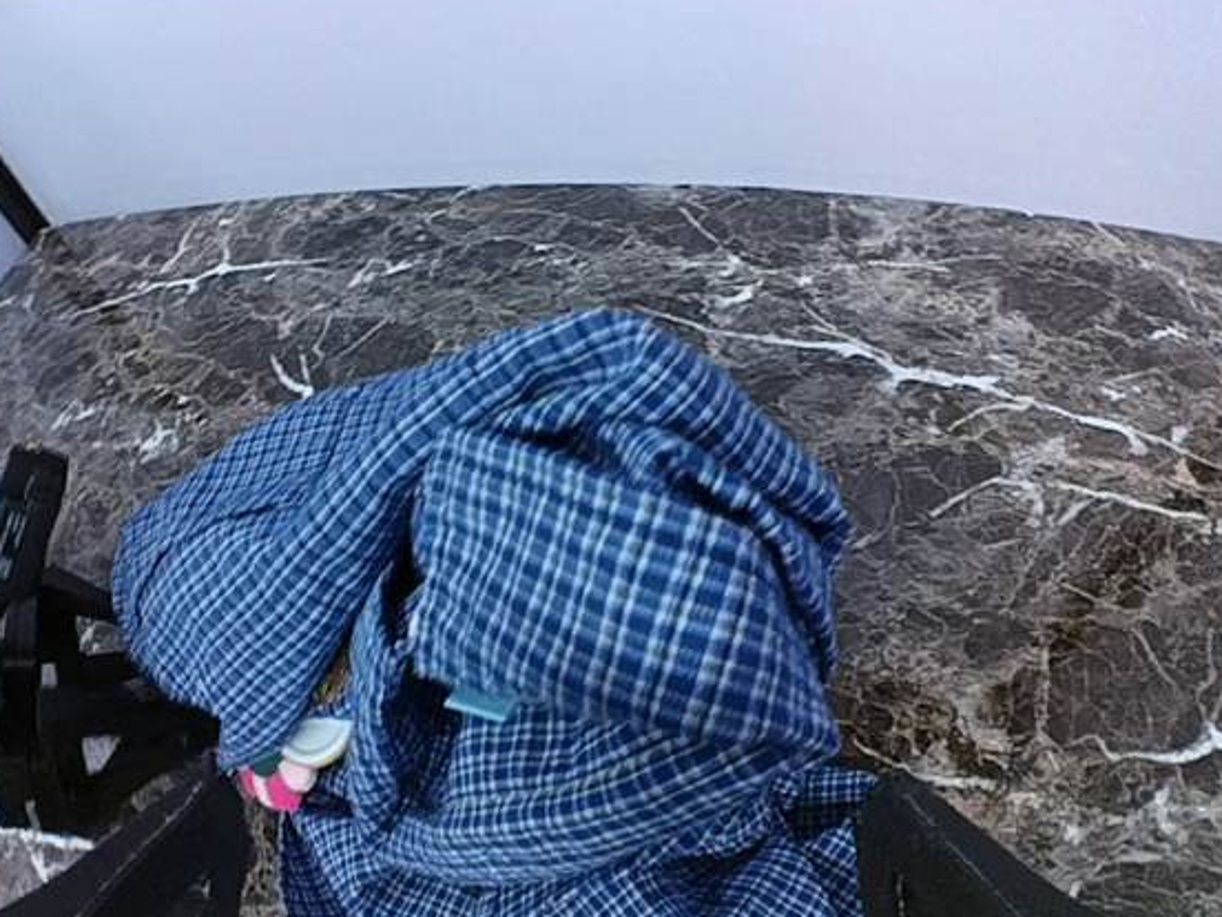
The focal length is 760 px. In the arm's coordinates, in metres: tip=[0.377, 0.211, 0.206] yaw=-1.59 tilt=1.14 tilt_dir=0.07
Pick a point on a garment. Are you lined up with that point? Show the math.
Garment: at (556, 519)
Where the gripper would land, going straight down: (636, 894)
Gap right in the image ≈ -0.006 m
Gap up in the image ≈ 0.072 m
Image right, in the arm's axes = (cos(yaw), sin(yaw)) = (cos(-1.59), sin(-1.59)) = (-0.019, -1.000)
Image up, in the arm's axes = (-sin(yaw), cos(yaw)) = (1.000, -0.019)
Move = gap right × image right + gap up × image up = -0.006 × (-0.019, -1.000) + 0.072 × (1.000, -0.019) = (0.072, 0.005) m
Goal = tip + move = (0.377, 0.211) + (0.072, 0.005) = (0.449, 0.216) m
Length of the move = √(0.072² + 0.005²) = 0.072 m
Lined up (within 0.02 m)? 0.072 ≥ 0.02, so no
